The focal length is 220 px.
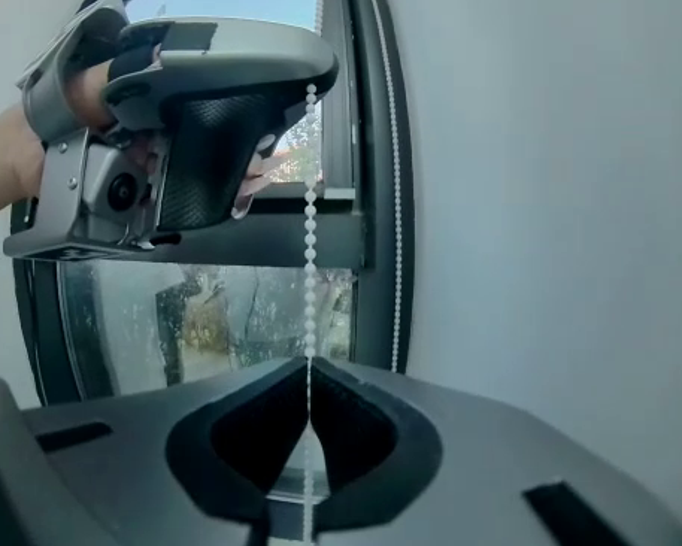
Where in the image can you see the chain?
(311, 228)

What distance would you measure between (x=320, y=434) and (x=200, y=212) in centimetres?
12.5

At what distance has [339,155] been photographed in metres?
0.217

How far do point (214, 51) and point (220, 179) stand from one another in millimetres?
68

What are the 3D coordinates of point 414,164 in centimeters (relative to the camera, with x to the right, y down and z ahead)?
(6.8, -9.5, 18.7)

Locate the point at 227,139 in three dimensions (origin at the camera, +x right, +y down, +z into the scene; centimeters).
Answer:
(-6.1, -7.3, 10.1)

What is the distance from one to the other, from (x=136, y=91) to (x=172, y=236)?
8.5 centimetres

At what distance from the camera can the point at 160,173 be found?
0.099m

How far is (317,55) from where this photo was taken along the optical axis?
0.086 m

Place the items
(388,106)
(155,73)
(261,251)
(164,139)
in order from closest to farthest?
(155,73), (164,139), (388,106), (261,251)

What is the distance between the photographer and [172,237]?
0.371 ft

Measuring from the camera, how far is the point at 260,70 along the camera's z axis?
8.2 centimetres

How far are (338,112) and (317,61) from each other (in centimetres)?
14.1

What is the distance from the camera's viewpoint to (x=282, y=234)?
0.783 ft

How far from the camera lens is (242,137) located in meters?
0.103

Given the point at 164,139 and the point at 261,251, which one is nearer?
the point at 164,139

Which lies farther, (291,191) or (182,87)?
(291,191)

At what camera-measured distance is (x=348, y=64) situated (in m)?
0.203
